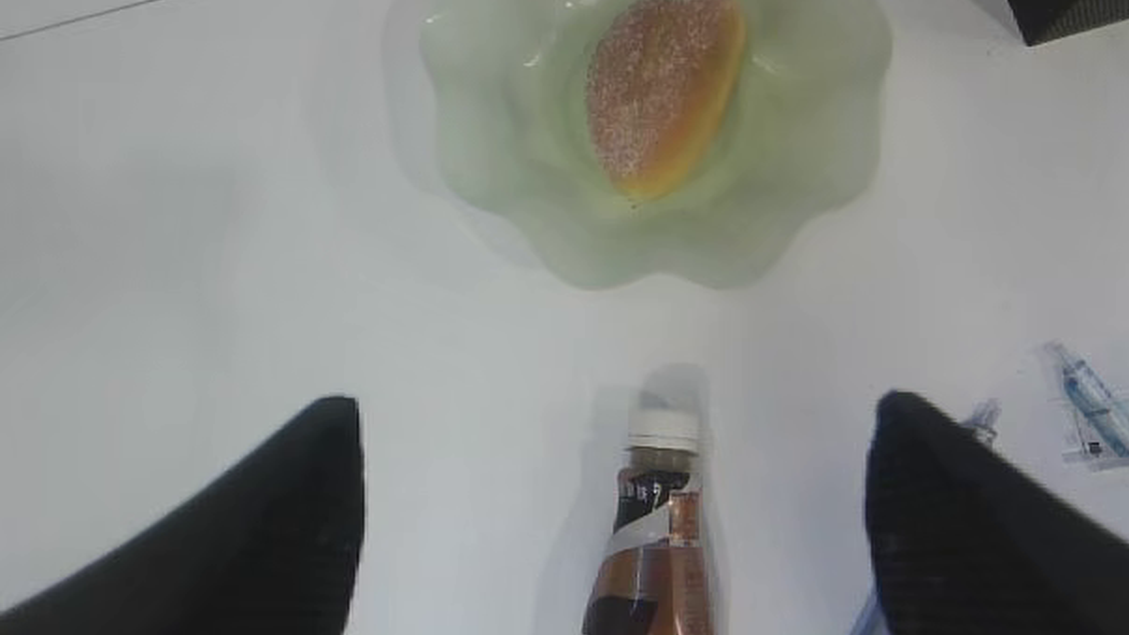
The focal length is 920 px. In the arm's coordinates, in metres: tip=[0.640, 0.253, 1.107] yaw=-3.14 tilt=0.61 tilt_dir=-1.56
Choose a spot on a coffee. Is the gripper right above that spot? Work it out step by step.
Coffee: at (645, 606)
Spot straight below the gripper: (610, 451)
Gap right in the image: about 0.015 m
Gap up in the image: about -0.060 m
Image right, in the arm's axes = (cos(yaw), sin(yaw)) = (cos(-3.14), sin(-3.14)) = (-1.000, -0.002)
Image up, in the arm's axes = (-sin(yaw), cos(yaw)) = (0.002, -1.000)
Move = gap right * image right + gap up * image up = 0.015 * (-1.000, -0.002) + (-0.060) * (0.002, -1.000) = (-0.015, 0.060) m
Goal = tip + move = (0.640, 0.253) + (-0.015, 0.060) = (0.625, 0.313) m
Length of the move = sqrt((-0.015)^2 + 0.060^2) = 0.062 m
Lined up (within 0.02 m)? 0.062 >= 0.02, so no
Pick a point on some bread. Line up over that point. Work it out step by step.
Bread: at (664, 88)
Spot straight below the gripper: (610, 451)
Gap right in the image: about 0.023 m
Gap up in the image: about 0.158 m
Image right, in the arm's axes = (cos(yaw), sin(yaw)) = (cos(-3.14), sin(-3.14)) = (-1.000, -0.002)
Image up, in the arm's axes = (-sin(yaw), cos(yaw)) = (0.002, -1.000)
Move = gap right * image right + gap up * image up = 0.023 * (-1.000, -0.002) + 0.158 * (0.002, -1.000) = (-0.023, -0.158) m
Goal = tip + move = (0.640, 0.253) + (-0.023, -0.158) = (0.617, 0.095) m
Length of the move = sqrt((-0.023)^2 + (-0.158)^2) = 0.160 m
Lined up before moving (within 0.02 m)? 0.160 >= 0.02, so no
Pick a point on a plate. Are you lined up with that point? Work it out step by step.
Plate: at (488, 157)
Spot straight below the gripper: (610, 451)
Gap right in the image: about -0.059 m
Gap up in the image: about 0.136 m
Image right, in the arm's axes = (cos(yaw), sin(yaw)) = (cos(-3.14), sin(-3.14)) = (-1.000, -0.002)
Image up, in the arm's axes = (-sin(yaw), cos(yaw)) = (0.002, -1.000)
Move = gap right * image right + gap up * image up = -0.059 * (-1.000, -0.002) + 0.136 * (0.002, -1.000) = (0.059, -0.136) m
Goal = tip + move = (0.640, 0.253) + (0.059, -0.136) = (0.699, 0.117) m
Length of the move = sqrt(0.059^2 + (-0.136)^2) = 0.148 m
Lined up (within 0.02 m)? 0.148 >= 0.02, so no
